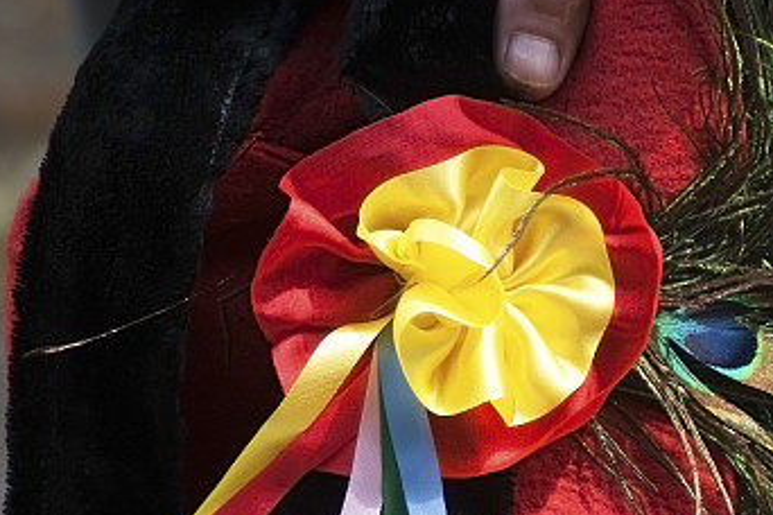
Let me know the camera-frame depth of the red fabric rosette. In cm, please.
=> 69.3 cm.
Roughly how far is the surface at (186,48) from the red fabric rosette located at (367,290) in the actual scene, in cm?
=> 7.4 cm.
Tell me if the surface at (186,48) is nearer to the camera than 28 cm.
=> Nope.
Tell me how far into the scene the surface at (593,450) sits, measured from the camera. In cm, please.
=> 69.7 cm.
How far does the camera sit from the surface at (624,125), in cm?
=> 72.8 cm.
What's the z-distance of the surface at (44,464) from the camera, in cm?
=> 69.2 cm.
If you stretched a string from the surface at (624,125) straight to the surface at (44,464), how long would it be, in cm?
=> 16.9 cm.
